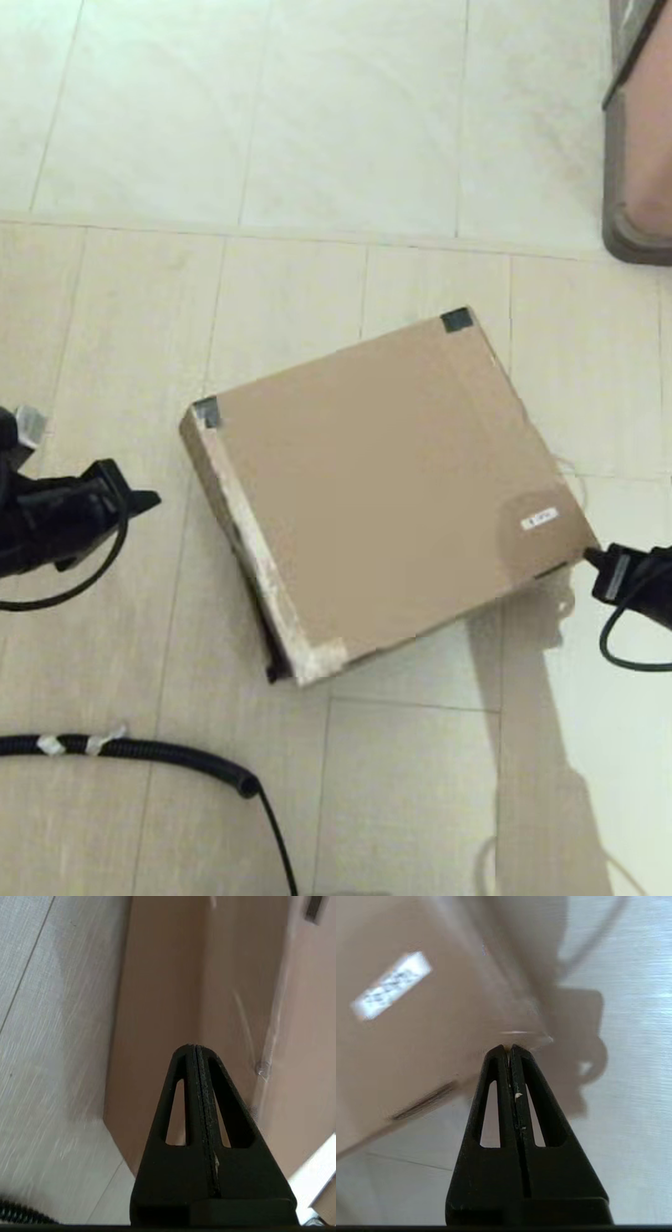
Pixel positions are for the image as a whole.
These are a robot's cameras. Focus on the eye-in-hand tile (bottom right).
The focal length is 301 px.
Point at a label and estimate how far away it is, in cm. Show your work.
Location: (391, 984)
Edges: (381, 975), (400, 997)
Size in pixels = √((400 − 381)² + (997 − 975)²) = 29 px
Physical size ≈ 2.1 cm
Depth = focal length × physical size / size in pixels = 301 × 2.1 / 29 = 21.8 cm
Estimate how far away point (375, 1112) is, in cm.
27.4
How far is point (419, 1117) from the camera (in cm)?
26.8
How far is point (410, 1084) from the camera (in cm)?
24.7
